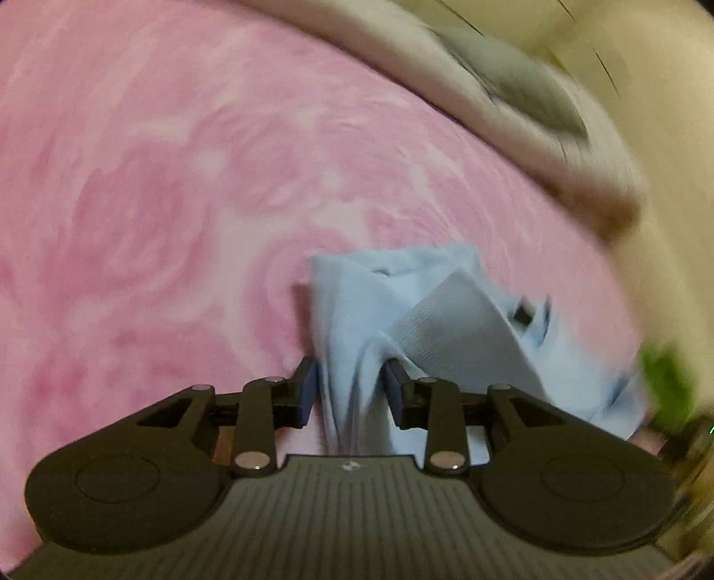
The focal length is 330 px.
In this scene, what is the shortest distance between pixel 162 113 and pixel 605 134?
3.682ft

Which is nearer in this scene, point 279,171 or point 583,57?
point 279,171

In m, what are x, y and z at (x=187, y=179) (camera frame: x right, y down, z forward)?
(-0.104, -0.073, 0.183)

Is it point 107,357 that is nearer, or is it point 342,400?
point 107,357

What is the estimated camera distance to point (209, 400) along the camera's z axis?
0.282 ft

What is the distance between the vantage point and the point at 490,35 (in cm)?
145.9

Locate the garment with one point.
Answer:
(423, 312)

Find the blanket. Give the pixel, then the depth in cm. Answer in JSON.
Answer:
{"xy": [156, 201], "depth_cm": 16.4}

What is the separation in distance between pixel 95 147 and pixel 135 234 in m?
0.08

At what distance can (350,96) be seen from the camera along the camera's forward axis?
36.9 cm

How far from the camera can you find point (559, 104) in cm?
60.2

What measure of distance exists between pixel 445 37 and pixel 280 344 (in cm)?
90.2

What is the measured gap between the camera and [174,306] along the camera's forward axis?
144 millimetres

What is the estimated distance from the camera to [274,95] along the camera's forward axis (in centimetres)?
28.3

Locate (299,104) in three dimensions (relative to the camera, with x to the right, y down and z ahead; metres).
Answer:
(-0.054, -0.195, 0.297)

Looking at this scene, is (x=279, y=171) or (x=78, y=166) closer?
(x=78, y=166)

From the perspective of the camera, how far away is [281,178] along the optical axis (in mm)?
231

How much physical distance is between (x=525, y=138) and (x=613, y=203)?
0.46 meters

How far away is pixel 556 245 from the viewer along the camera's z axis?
580mm
